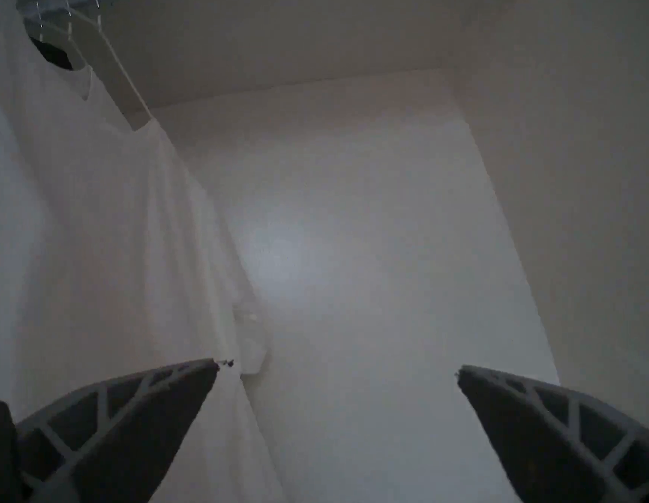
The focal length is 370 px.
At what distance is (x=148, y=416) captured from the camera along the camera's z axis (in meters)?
0.079

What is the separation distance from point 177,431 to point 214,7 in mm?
564

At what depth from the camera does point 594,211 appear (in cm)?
46.4

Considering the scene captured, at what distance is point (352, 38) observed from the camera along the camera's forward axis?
58.9 centimetres

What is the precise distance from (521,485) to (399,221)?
1.816 feet

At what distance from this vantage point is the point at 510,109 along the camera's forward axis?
1.906 ft

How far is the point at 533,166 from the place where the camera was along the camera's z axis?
0.557 metres

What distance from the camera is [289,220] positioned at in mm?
592

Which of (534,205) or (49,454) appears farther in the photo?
(534,205)

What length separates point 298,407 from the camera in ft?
1.709

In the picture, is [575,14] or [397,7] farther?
[397,7]

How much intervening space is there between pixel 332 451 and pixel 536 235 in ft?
1.567

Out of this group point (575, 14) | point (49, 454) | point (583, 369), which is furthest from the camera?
point (583, 369)

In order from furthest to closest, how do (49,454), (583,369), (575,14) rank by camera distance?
(583,369) → (575,14) → (49,454)

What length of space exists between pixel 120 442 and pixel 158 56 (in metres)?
0.625

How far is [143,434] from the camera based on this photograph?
0.076 meters

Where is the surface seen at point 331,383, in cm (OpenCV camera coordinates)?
(1.1, 19.8, 53.5)

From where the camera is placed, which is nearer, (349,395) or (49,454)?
(49,454)

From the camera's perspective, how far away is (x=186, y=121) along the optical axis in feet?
2.040

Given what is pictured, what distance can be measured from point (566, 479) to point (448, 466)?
561 mm

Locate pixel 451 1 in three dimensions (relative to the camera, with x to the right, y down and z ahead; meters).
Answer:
(0.201, -0.401, 0.538)

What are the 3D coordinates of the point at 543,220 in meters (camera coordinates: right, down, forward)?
(0.355, -0.052, 0.562)

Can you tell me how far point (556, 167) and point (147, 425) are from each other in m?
0.607
